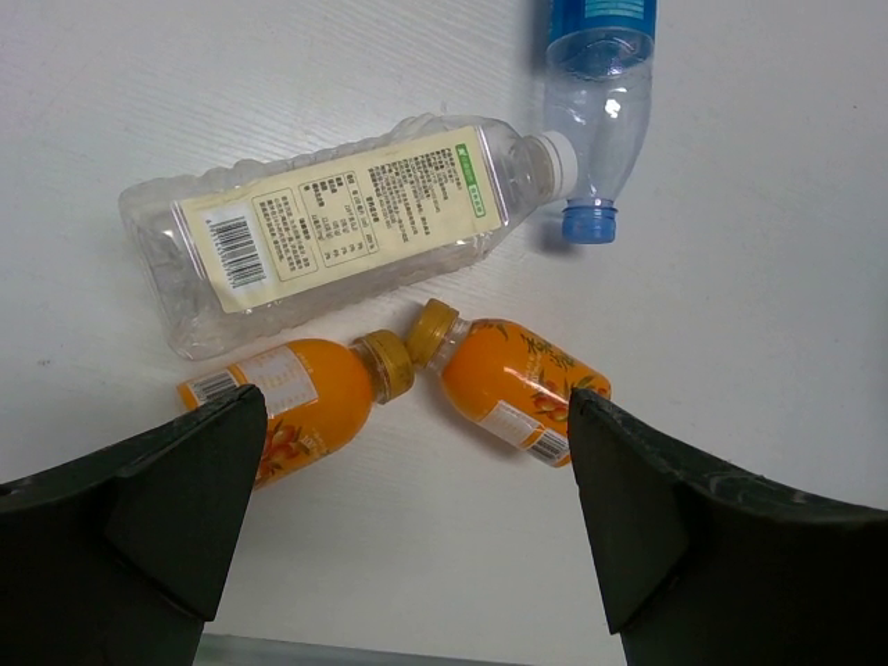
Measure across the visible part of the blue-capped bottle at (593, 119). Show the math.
True span ≈ 5.9 cm
Opposite edges: (546, 117), (647, 123)
Apparent span = √((647 - 546)² + (123 - 117)²) = 101 px
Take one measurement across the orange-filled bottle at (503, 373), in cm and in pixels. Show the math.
True span ≈ 5.9 cm
Opposite edges: (475, 421), (529, 330)
Apparent span = √((529 - 475)² + (421 - 330)²) = 106 px
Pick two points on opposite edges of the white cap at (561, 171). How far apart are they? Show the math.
True span ≈ 3.8 cm
Opposite edges: (551, 130), (568, 196)
Apparent span = √((568 - 551)² + (196 - 130)²) = 68 px
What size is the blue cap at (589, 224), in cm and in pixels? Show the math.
True span ≈ 3.1 cm
Opposite edges: (562, 224), (615, 224)
Apparent span = 615 - 562 = 53 px
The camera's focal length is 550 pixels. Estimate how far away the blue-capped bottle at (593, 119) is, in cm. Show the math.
Depth = focal length × true span / apparent span = 550 × 5.9 / 101 = 32.1 cm
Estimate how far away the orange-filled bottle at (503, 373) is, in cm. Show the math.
Depth = focal length × true span / apparent span = 550 × 5.9 / 106 = 30.6 cm
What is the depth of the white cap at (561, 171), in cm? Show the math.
Depth = focal length × true span / apparent span = 550 × 3.8 / 68 = 30.7 cm
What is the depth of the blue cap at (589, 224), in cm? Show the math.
Depth = focal length × true span / apparent span = 550 × 3.1 / 53 = 32.2 cm
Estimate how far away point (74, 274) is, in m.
0.28
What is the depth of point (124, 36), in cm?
28.1
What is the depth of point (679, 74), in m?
0.39
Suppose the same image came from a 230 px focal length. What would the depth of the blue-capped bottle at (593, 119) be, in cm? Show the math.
Depth = focal length × true span / apparent span = 230 × 5.9 / 101 = 13.4 cm
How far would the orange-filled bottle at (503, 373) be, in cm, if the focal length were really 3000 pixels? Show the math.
Depth = focal length × true span / apparent span = 3000 × 5.9 / 106 = 167.0 cm
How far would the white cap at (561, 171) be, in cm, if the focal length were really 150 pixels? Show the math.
Depth = focal length × true span / apparent span = 150 × 3.8 / 68 = 8.4 cm
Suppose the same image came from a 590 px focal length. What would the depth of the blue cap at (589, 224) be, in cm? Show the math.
Depth = focal length × true span / apparent span = 590 × 3.1 / 53 = 34.5 cm
